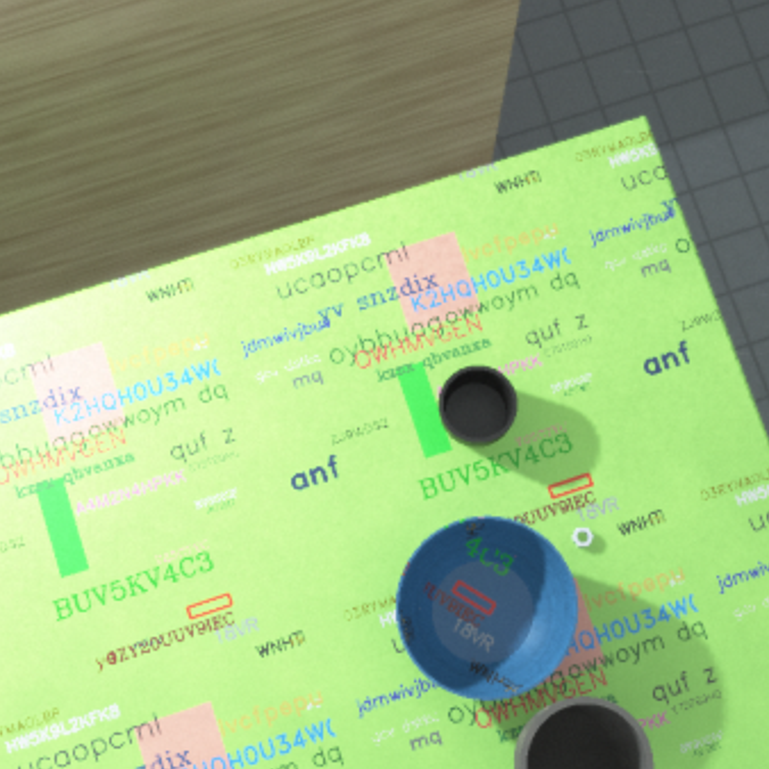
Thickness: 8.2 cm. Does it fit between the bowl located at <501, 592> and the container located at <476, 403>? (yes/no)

No

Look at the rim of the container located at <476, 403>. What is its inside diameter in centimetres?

3.7 cm

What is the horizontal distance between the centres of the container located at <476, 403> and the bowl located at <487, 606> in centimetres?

10.7 cm

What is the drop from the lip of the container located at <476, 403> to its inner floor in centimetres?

2.6 cm

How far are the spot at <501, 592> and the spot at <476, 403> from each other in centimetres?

10.3 cm

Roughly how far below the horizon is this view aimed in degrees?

78°

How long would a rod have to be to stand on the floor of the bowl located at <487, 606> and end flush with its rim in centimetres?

3.8 cm

